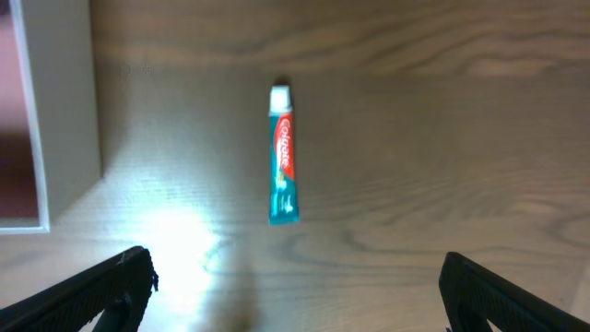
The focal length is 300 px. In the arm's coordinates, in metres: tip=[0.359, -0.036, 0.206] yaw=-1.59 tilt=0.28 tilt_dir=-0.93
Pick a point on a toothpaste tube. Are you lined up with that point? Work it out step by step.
Toothpaste tube: at (283, 215)
Going straight down, the gripper lands at: (245, 144)
Error right in the image ≈ 0.038 m
Error up in the image ≈ -0.078 m
Image right, in the arm's axes = (cos(yaw), sin(yaw)) = (cos(-1.59), sin(-1.59)) = (-0.019, -1.000)
Image up, in the arm's axes = (-sin(yaw), cos(yaw)) = (1.000, -0.019)
Move = error right · image right + error up · image up = 0.038 · (-0.019, -1.000) + (-0.078) · (1.000, -0.019) = (-0.079, -0.037) m
Target = tip + move = (0.359, -0.036) + (-0.079, -0.037) = (0.280, -0.073) m
Distance to move = √((-0.079)² + (-0.037)²) = 0.087 m
Lined up (within 0.02 m)? 0.087 ≥ 0.02, so no
